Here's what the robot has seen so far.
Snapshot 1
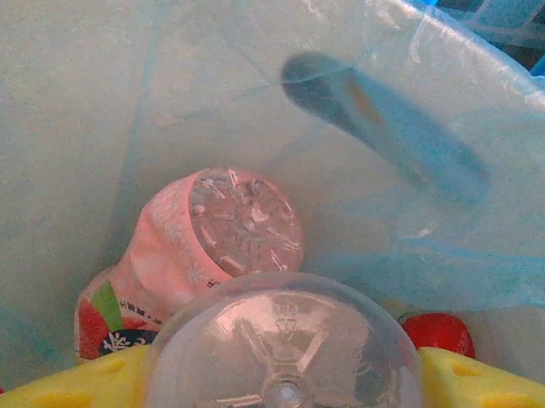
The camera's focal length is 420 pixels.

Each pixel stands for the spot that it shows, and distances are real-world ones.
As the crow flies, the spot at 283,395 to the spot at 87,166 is 14.1 cm.
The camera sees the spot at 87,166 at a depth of 17.7 cm.
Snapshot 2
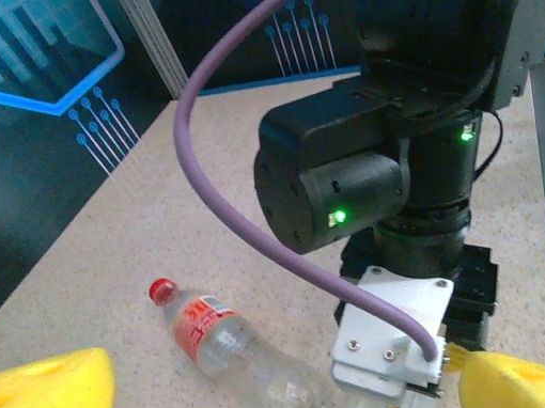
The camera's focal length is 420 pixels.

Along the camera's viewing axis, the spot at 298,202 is 18.8 cm out.
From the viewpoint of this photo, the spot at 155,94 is 91.6 cm away.
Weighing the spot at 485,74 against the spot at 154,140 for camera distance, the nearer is the spot at 485,74.
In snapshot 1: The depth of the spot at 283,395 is 7.3 cm.
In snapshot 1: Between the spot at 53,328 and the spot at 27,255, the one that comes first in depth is the spot at 27,255.
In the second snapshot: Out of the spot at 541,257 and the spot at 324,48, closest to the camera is the spot at 541,257.
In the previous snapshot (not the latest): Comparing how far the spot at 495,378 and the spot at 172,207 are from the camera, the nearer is the spot at 495,378.
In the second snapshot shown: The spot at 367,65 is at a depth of 23.4 cm.
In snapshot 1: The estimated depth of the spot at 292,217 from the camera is 18.0 cm.
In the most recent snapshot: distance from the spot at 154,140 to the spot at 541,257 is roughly 69.6 cm
